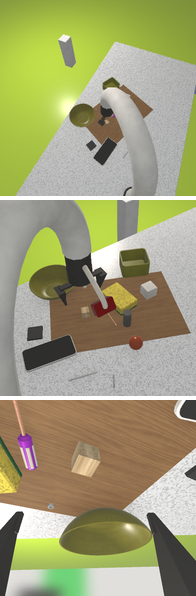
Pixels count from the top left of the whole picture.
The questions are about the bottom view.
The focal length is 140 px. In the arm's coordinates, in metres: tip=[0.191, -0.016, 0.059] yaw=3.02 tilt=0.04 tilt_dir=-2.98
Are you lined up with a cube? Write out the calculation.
Cube: pixel (85, 459)
Going straight down, the gripper lands at: (83, 472)
Offset right in the image ~ 0.002 m
Offset up in the image ~ 0.017 m
Image right, in the arm's axes = (cos(yaw), sin(yaw)) = (cos(3.02), sin(3.02)) = (-0.993, 0.121)
Image up, in the arm's axes = (-sin(yaw), cos(yaw)) = (-0.121, -0.993)
Move = offset right * image right + offset up * image up = 0.002 * (-0.993, 0.121) + 0.017 * (-0.121, -0.993) = (-0.004, -0.017) m
New position = tip + move = (0.191, -0.016) + (-0.004, -0.017) = (0.187, -0.033) m
Length of the move = sqrt((-0.004)**2 + (-0.017)**2) = 0.017 m
Lined up (within 0.02 m)? 0.017 < 0.02, so yes
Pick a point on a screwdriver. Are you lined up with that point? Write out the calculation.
Screwdriver: pixel (25, 441)
Going straight down, the gripper lands at: (83, 472)
Offset right in the image ~ -0.056 m
Offset up in the image ~ 0.032 m
Image right, in the arm's axes = (cos(yaw), sin(yaw)) = (cos(3.02), sin(3.02)) = (-0.993, 0.121)
Image up, in the arm's axes = (-sin(yaw), cos(yaw)) = (-0.121, -0.993)
Move = offset right * image right + offset up * image up = -0.056 * (-0.993, 0.121) + 0.032 * (-0.121, -0.993) = (0.052, -0.039) m
New position = tip + move = (0.191, -0.016) + (0.052, -0.039) = (0.243, -0.055) m
Length of the move = sqrt(0.052**2 + (-0.039)**2) = 0.065 m
Lined up (within 0.02 m)? 0.065 >= 0.02, so no
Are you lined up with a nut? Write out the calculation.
Nut: pixel (50, 506)
Going straight down, the gripper lands at: (83, 472)
Offset right in the image ~ -0.055 m
Offset up in the image ~ -0.094 m
Image right, in the arm's axes = (cos(yaw), sin(yaw)) = (cos(3.02), sin(3.02)) = (-0.993, 0.121)
Image up, in the arm's axes = (-sin(yaw), cos(yaw)) = (-0.121, -0.993)
Move = offset right * image right + offset up * image up = -0.055 * (-0.993, 0.121) + (-0.094) * (-0.121, -0.993) = (0.066, 0.087) m
New position = tip + move = (0.191, -0.016) + (0.066, 0.087) = (0.257, 0.071) m
Length of the move = sqrt(0.066**2 + 0.087**2) = 0.109 m
Lined up (within 0.02 m)? 0.109 >= 0.02, so no
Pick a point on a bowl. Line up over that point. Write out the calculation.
Bowl: pixel (104, 532)
Going straight down, the gripper lands at: (83, 472)
Offset right in the image ~ 0.048 m
Offset up in the image ~ -0.197 m
Image right, in the arm's axes = (cos(yaw), sin(yaw)) = (cos(3.02), sin(3.02)) = (-0.993, 0.121)
Image up, in the arm's axes = (-sin(yaw), cos(yaw)) = (-0.121, -0.993)
Move = offset right * image right + offset up * image up = 0.048 * (-0.993, 0.121) + (-0.197) * (-0.121, -0.993) = (-0.024, 0.201) m
New position = tip + move = (0.191, -0.016) + (-0.024, 0.201) = (0.167, 0.185) m
Length of the move = sqrt((-0.024)**2 + 0.201**2) = 0.202 m
Lined up already (within 0.02 m)? 0.202 >= 0.02, so no
